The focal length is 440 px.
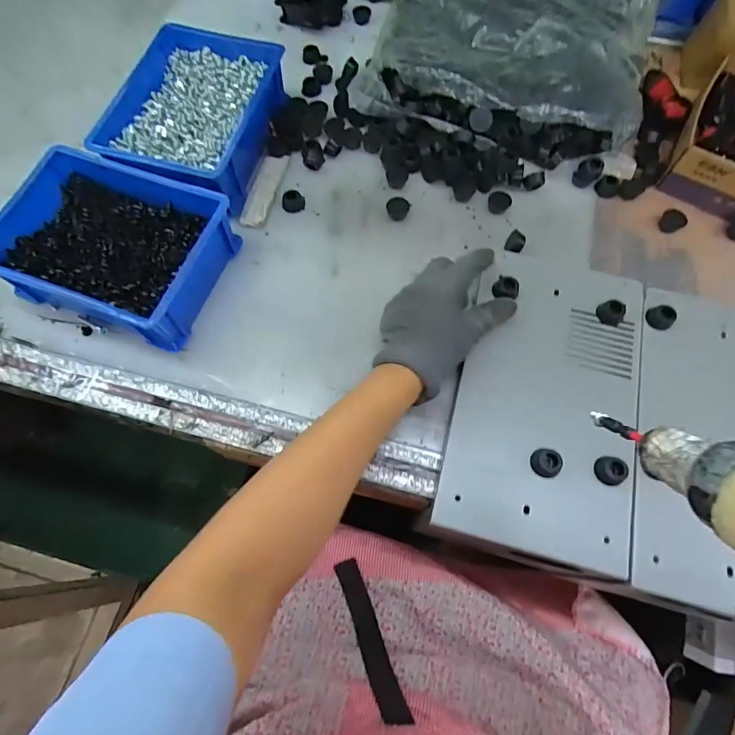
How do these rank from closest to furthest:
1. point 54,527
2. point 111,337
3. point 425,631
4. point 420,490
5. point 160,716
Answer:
point 160,716 → point 420,490 → point 111,337 → point 425,631 → point 54,527

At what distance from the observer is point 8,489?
3.424 ft

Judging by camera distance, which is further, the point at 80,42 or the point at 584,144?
the point at 80,42

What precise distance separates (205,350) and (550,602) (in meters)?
0.479

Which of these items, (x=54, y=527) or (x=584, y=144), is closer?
(x=584, y=144)

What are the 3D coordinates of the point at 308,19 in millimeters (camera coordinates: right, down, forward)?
(-76, -443, 564)

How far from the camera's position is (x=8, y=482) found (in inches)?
40.77

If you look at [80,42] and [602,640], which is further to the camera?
[80,42]

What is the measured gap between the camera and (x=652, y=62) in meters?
0.553

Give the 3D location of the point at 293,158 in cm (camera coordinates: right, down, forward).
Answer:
(-8.4, -23.7, 50.2)

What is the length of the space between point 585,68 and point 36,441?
1.355 metres

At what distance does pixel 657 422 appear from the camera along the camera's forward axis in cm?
37.9

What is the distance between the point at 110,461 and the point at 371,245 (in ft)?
3.445

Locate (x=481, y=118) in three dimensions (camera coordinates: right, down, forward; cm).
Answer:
(12.3, -26.7, 47.5)

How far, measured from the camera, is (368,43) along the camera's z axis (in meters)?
0.568

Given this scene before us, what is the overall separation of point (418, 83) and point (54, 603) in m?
0.896

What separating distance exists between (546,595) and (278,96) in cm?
65.4

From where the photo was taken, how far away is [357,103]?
487mm

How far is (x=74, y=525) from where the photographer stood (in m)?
1.145

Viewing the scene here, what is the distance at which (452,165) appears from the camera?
47.5cm

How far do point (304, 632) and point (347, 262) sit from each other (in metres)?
0.373

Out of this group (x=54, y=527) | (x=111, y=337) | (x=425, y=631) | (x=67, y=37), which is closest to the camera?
(x=111, y=337)

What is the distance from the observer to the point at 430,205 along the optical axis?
18.87 inches
